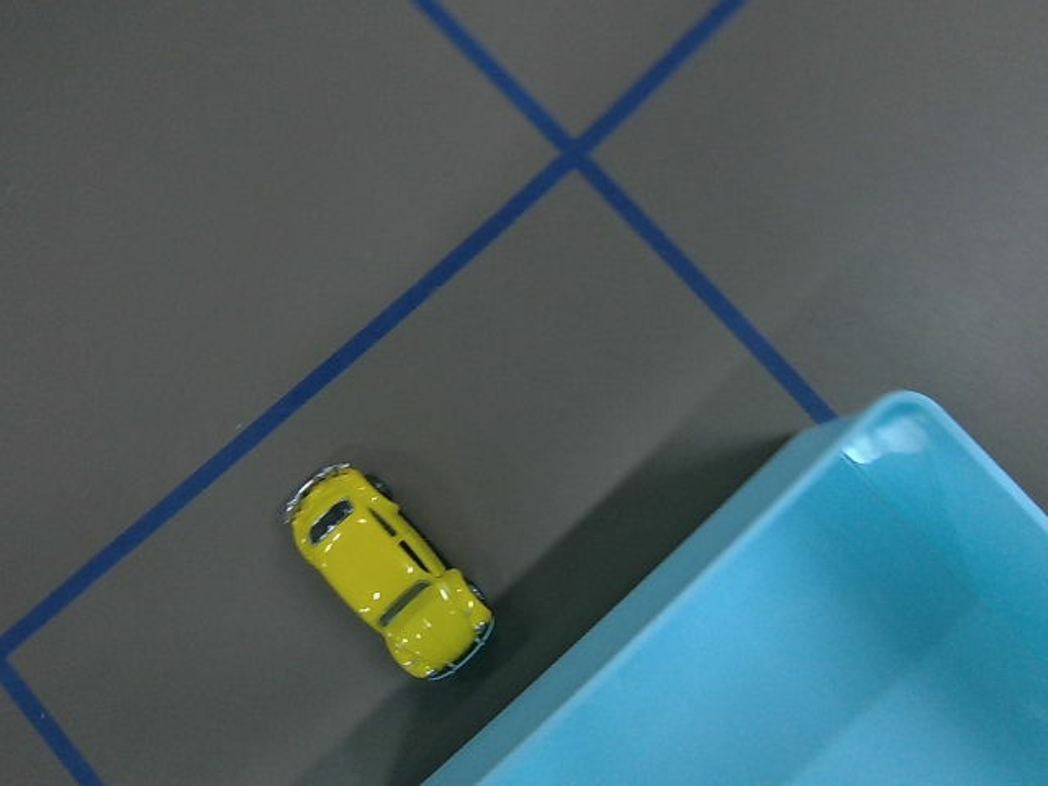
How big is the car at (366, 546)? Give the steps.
Actual size ≈ 11.6 cm
Opposite edges: (307, 480), (468, 660)
Size in the image = √((468 - 307)² + (660 - 480)²) = 241 px
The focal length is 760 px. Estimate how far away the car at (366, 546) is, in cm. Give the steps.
Distance = focal length × actual size / size in the image = 760 × 11.6 / 241 = 36.6 cm
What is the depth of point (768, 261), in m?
0.38
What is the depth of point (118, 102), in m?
0.40
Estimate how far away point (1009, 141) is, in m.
0.38
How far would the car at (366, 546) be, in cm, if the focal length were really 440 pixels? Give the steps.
Distance = focal length × actual size / size in the image = 440 × 11.6 / 241 = 21.2 cm
